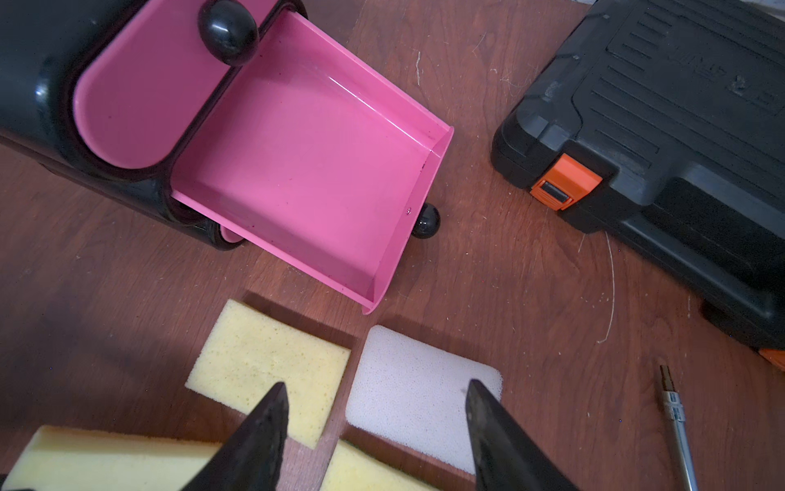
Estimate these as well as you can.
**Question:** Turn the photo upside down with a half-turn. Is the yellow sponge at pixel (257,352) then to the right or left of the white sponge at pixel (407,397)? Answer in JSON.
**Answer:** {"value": "right"}

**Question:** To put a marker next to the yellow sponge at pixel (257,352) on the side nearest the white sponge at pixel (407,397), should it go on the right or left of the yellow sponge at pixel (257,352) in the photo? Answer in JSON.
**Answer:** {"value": "right"}

